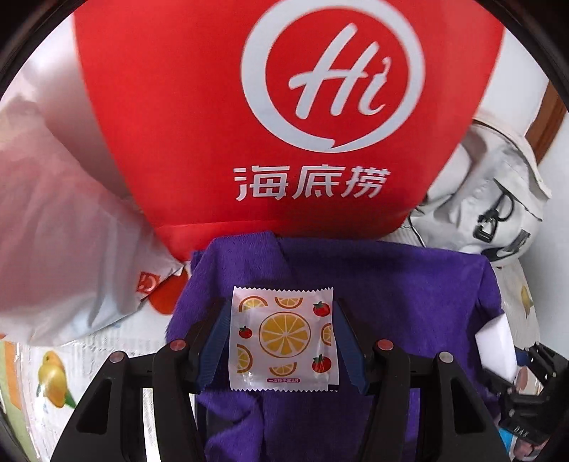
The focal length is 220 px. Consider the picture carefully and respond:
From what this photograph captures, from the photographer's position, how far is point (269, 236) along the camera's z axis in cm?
15.8

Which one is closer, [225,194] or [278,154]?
[278,154]

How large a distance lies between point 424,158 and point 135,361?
193 mm

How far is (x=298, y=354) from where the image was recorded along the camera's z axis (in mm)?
110

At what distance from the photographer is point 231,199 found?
0.13 m

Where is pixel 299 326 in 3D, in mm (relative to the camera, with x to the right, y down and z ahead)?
(11, 46, 119)

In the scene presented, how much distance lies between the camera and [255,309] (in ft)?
0.42

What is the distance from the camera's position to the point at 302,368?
106 mm

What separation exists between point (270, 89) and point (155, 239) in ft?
0.52

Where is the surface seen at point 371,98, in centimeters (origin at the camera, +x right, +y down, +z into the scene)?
(4.1, -6.8, 7.6)

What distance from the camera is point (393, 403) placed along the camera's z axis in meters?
0.04

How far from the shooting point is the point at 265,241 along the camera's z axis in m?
0.16

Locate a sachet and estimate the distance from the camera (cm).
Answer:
(283, 339), 11.4 cm

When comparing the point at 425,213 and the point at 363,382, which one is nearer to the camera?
the point at 363,382

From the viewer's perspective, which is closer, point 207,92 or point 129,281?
point 207,92

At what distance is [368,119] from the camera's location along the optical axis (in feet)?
0.28

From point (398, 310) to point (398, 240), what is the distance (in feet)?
0.29

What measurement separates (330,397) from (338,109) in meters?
0.18
